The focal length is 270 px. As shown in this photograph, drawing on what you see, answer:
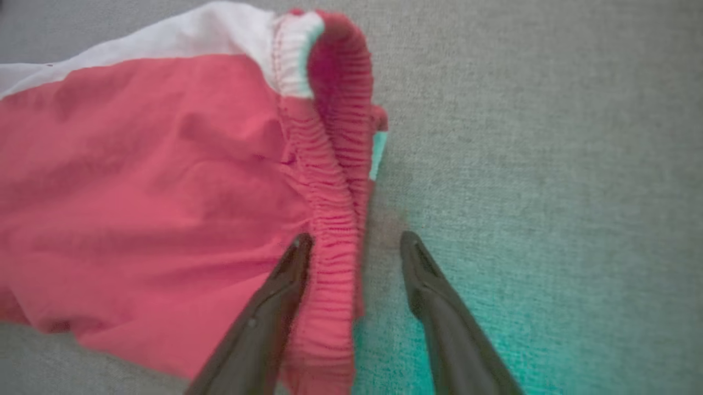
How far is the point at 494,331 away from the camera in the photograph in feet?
0.295

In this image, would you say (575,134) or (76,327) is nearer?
(575,134)

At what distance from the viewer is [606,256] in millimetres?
88

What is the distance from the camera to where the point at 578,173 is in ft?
0.312

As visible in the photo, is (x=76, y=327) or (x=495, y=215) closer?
(x=495, y=215)

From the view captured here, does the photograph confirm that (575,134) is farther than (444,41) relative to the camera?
No

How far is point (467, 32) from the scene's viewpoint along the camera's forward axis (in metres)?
0.118

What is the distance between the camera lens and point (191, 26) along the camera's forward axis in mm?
108

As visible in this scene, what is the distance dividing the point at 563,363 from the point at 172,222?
0.148 metres

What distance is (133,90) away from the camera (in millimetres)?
120

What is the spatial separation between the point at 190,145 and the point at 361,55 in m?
0.074

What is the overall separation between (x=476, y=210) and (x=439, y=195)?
0.047 feet

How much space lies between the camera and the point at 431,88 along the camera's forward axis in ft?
0.373

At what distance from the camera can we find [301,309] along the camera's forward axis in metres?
0.089

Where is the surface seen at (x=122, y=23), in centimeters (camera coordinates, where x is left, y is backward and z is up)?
(16.0, -17.9, 13.7)

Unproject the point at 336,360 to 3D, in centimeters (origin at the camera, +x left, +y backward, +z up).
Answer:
(0.5, -8.3, -4.4)

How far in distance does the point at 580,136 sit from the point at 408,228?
7.2 cm
